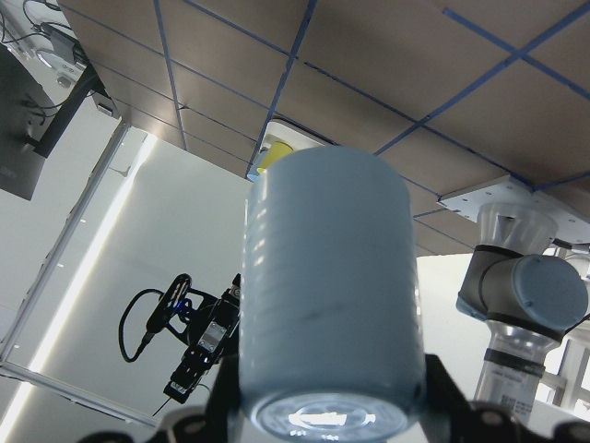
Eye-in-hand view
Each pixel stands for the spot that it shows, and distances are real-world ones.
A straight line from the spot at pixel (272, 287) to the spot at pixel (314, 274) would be 1.5 centimetres long.
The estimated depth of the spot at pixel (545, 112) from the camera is 56.5 centimetres.
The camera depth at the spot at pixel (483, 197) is 86.1 centimetres.
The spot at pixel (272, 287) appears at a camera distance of 13.7 centimetres.
